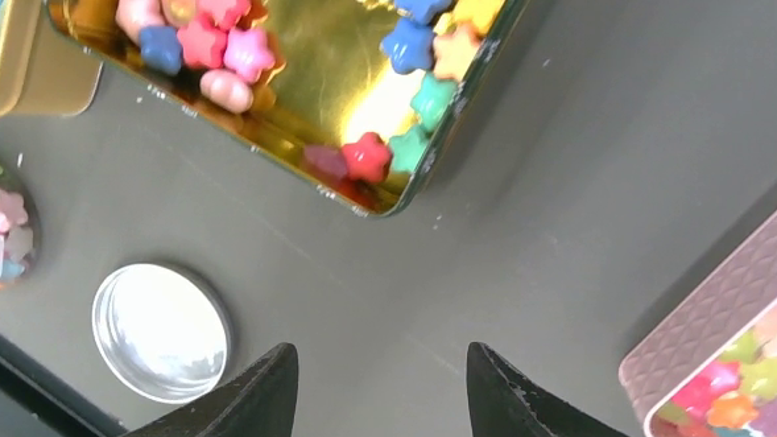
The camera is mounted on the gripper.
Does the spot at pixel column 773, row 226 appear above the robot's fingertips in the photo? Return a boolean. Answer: True.
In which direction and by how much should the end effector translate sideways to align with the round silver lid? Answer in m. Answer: Left: 0.135 meters.
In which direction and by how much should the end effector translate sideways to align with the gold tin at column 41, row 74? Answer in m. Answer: Left: 0.167 meters.
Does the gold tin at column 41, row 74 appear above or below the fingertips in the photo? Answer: Above.
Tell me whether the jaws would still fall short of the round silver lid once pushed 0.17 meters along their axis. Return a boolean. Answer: False
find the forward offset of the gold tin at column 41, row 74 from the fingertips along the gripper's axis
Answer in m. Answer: 0.157 meters.
